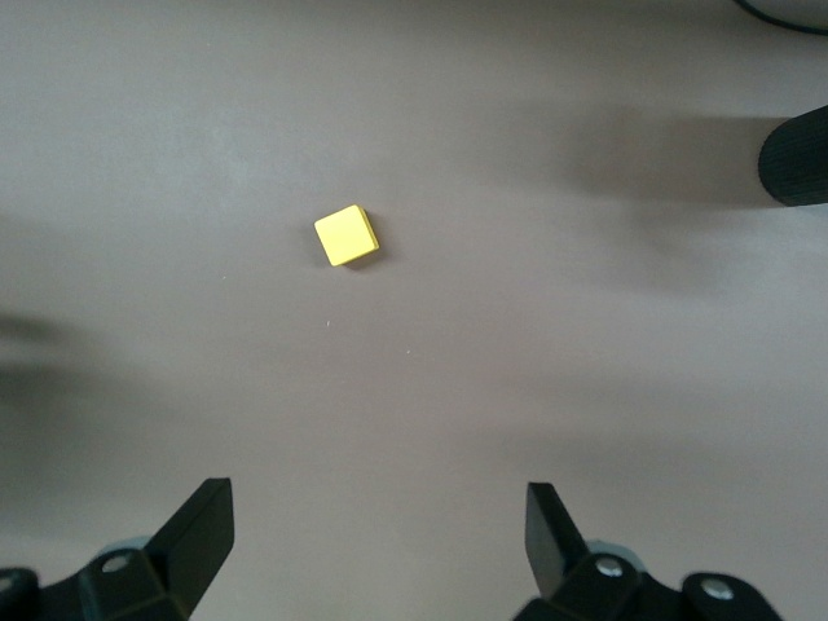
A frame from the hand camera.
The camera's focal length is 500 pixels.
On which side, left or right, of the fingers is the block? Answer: left
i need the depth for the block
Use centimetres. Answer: approx. 51.4 cm
